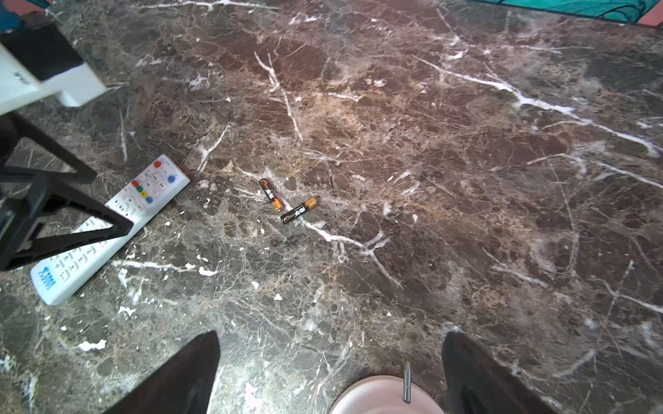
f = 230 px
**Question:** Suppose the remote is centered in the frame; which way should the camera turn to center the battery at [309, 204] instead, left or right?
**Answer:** Right.

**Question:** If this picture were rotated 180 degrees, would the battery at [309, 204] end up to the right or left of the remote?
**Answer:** Left.

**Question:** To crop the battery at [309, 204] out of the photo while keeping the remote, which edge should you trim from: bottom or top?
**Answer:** Top.

